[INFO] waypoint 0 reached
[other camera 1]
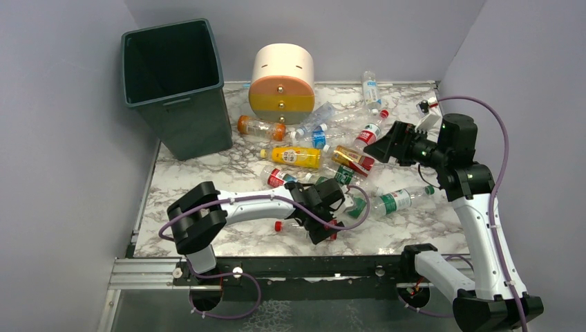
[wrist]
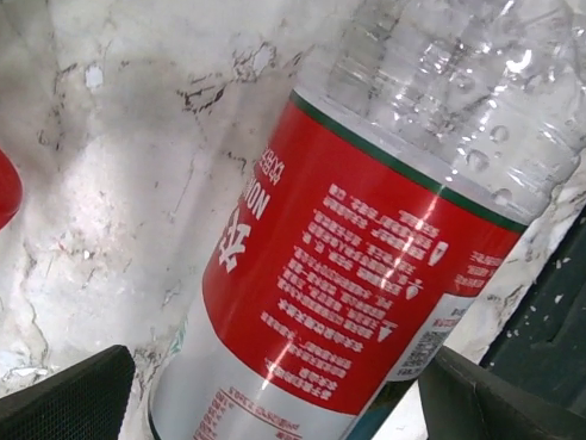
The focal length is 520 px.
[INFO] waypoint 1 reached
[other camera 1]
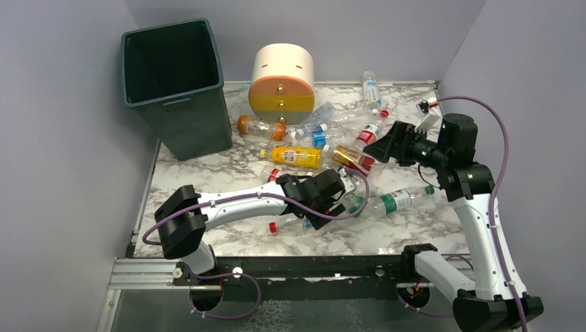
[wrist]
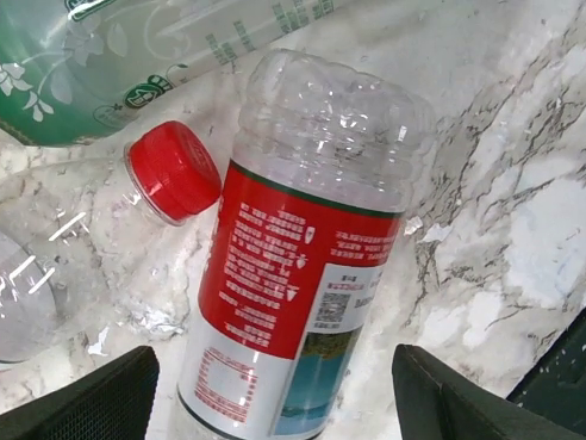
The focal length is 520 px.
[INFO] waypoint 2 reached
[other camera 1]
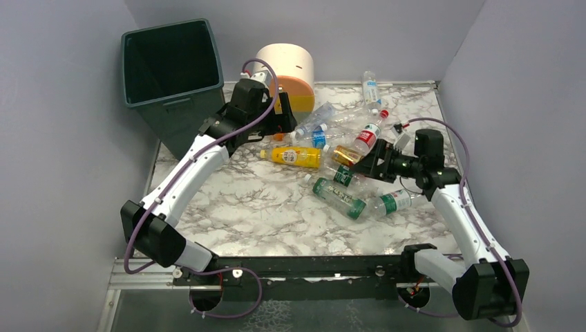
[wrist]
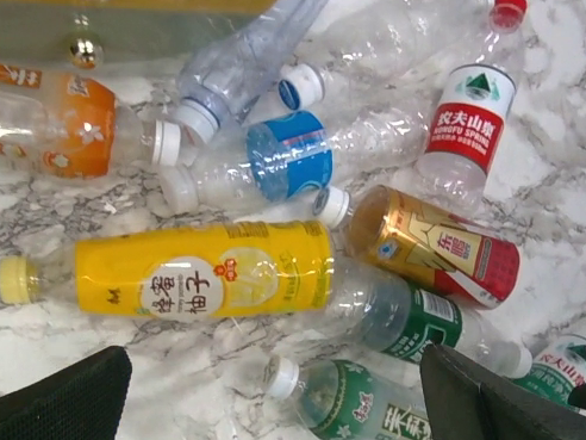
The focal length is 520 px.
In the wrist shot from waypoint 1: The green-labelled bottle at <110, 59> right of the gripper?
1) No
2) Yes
1

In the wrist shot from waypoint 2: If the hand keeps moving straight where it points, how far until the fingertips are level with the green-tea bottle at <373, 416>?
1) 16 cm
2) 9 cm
2

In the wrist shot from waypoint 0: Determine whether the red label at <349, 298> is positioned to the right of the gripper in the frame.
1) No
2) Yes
2

